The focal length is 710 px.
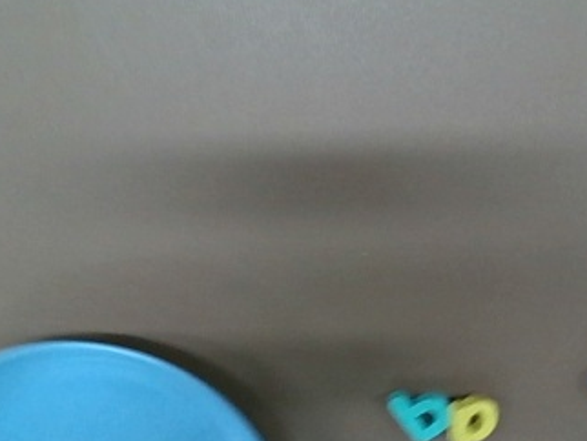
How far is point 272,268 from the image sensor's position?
34.5 cm

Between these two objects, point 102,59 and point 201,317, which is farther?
point 201,317

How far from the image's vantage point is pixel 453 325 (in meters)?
0.35

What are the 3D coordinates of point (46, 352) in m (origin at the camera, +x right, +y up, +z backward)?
(-0.119, -0.064, -0.341)

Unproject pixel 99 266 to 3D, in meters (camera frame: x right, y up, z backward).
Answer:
(-0.094, -0.023, -0.347)

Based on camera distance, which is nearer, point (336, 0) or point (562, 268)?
point (336, 0)

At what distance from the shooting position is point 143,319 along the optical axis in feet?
1.16

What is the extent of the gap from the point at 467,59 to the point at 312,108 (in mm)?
72

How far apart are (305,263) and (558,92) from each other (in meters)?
0.14

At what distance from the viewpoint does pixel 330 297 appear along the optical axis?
0.35m

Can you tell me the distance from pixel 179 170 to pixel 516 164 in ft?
0.51

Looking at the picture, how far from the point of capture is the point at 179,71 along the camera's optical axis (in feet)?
1.07

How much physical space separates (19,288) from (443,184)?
0.21 metres

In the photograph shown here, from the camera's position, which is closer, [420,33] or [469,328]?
[420,33]

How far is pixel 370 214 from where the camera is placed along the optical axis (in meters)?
0.34

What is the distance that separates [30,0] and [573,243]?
0.27 meters

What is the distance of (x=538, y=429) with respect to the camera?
36.0 centimetres

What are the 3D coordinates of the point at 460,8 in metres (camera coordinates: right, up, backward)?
(0.072, 0.091, -0.315)

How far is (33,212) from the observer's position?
34.2 centimetres

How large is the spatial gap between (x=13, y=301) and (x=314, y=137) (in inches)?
6.67

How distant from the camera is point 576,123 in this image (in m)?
0.32
